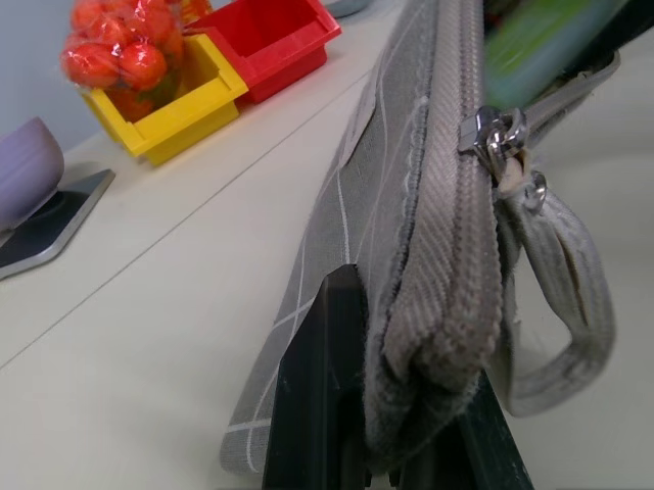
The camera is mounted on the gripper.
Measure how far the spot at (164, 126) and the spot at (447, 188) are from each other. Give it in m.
0.355 meters
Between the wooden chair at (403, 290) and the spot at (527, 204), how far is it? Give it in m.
I'd need a view that shows the wooden chair, and this one doesn't.
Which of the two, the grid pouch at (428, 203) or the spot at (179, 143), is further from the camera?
the spot at (179, 143)
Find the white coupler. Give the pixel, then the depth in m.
The camera can't see the white coupler from here.
